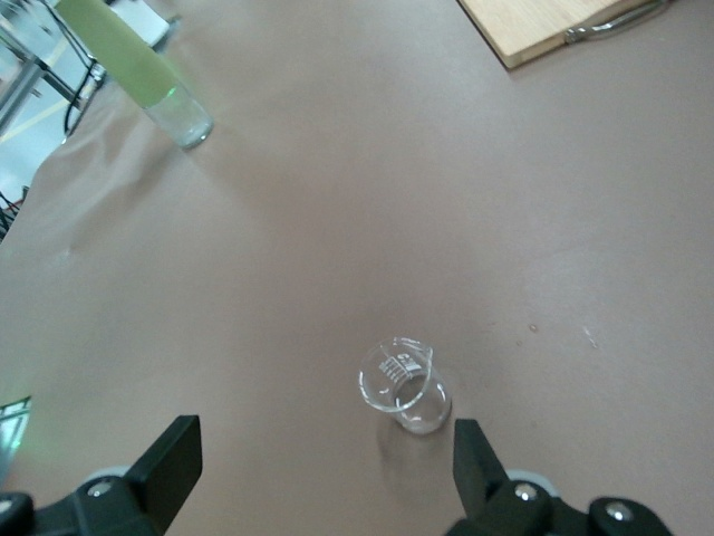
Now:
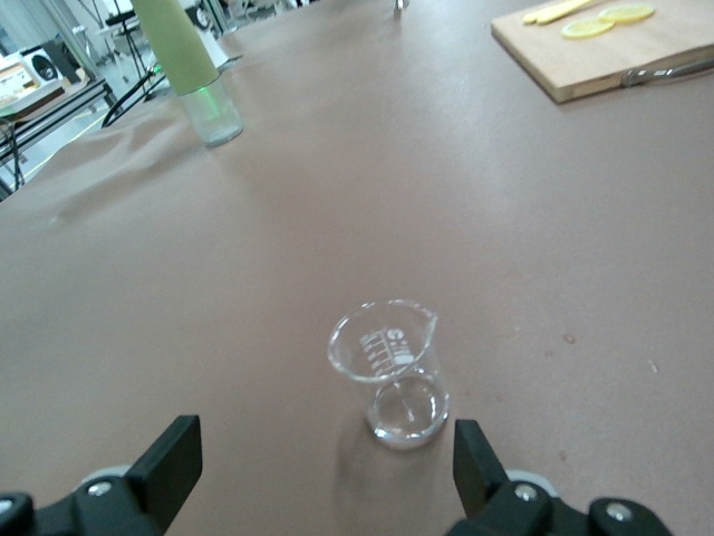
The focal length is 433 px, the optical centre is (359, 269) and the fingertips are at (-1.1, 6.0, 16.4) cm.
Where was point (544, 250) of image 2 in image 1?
[508, 245]
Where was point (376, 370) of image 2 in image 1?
[394, 378]
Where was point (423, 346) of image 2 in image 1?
[426, 364]
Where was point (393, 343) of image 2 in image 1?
[403, 360]
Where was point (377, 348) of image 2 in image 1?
[392, 367]
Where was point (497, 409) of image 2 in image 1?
[485, 395]
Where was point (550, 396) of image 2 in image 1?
[522, 380]
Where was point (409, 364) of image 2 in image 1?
[418, 369]
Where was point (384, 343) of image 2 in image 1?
[396, 362]
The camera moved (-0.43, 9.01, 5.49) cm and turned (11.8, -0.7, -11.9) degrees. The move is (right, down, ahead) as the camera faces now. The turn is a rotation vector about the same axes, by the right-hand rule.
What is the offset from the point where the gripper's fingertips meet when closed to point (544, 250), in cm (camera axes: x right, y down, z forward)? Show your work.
Match in image 1: (508, 245)
Lens distortion: small
Corrected for the turn = (508, 245) rotated by (-11.8, 0.7, 11.9) degrees = (509, 367)
Shift in y = 367 - 250 = 117 px
Pixels from centre = 367 - 269 = 98 px
Depth = (focal length * move down - pixels from centre * move ahead) / shift = (433 * 9.01 - 98 * 5.49) / 117 = (3901.33 - 538.02) / 117 = 3363.31 / 117 = 28.7 cm
Right of the camera = (x - centre x) * depth / focal length = (544 - 359) * 28.7 / 433 = 12.3 cm
Down from the camera = (y - centre y) * depth / focal length = (250 - 269) * 28.7 / 433 = -1.3 cm
From the fingertips = (right, down, depth) - fingertips = (12.3, -1.3, 28.7) - (-1.1, 6.0, 16.4) = (13.4, -7.3, 12.3) cm
Is that point where the fingertips would close? no
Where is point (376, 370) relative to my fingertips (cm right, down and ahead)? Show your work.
Match in image 1: (394, 378)
Lens distortion: small
Corrected for the turn = (394, 378) rotated by (-11.8, 0.7, 11.9) degrees = (367, 485)
Shift in y = 485 - 370 = 115 px
Pixels from centre = 485 - 269 = 216 px
Depth = (focal length * move down - pixels from centre * move ahead) / shift = (433 * 9.01 - 216 * 5.49) / 115 = (3901.33 - 1185.84) / 115 = 2715.49 / 115 = 23.6 cm
Right of the camera = (x - centre x) * depth / focal length = (376 - 359) * 23.6 / 433 = 0.9 cm
Down from the camera = (y - centre y) * depth / focal length = (370 - 269) * 23.6 / 433 = 5.5 cm
From the fingertips = (right, down, depth) - fingertips = (0.9, 5.5, 23.6) - (-1.1, 6.0, 16.4) = (2.0, -0.5, 7.2) cm
Is that point where the fingertips would close? no
